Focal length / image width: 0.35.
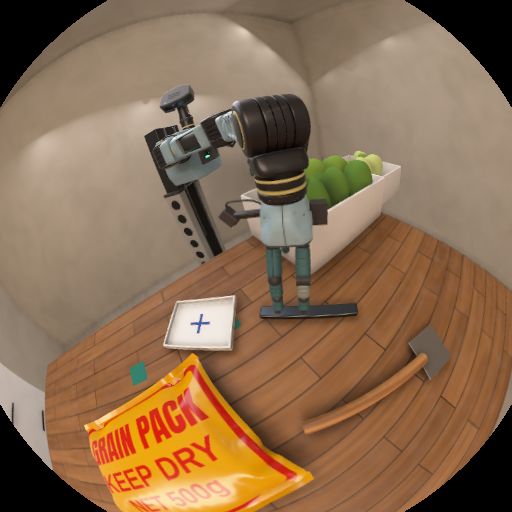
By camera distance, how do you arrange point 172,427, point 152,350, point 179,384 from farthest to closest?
point 152,350
point 179,384
point 172,427

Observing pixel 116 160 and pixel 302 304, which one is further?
pixel 116 160

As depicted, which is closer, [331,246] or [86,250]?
[331,246]

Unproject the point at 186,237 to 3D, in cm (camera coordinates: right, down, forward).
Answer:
(-39.6, -10.5, 96.0)

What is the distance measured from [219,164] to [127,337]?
82.6 cm

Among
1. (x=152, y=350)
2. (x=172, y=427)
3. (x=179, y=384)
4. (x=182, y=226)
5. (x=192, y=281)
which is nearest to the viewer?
(x=172, y=427)

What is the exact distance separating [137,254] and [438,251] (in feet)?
6.78

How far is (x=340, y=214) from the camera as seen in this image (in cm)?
40.0

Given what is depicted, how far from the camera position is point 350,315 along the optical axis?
32.8cm

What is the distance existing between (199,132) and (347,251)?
0.53 m

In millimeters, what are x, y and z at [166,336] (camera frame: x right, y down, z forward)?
(-223, 201, 375)

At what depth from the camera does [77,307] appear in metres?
1.21

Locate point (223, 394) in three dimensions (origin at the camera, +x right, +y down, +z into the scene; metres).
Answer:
(-0.063, 0.267, 0.267)

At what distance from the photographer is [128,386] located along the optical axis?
0.928ft

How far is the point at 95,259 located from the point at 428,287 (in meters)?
2.18

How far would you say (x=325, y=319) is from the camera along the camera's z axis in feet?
1.14

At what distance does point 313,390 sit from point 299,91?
2597 millimetres

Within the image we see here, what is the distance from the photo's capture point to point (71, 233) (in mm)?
973

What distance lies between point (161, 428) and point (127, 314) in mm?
430

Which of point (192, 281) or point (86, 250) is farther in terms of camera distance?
point (86, 250)

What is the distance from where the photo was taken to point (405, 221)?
154.7 centimetres

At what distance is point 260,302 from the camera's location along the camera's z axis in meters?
0.42

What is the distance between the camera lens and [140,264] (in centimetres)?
152.4
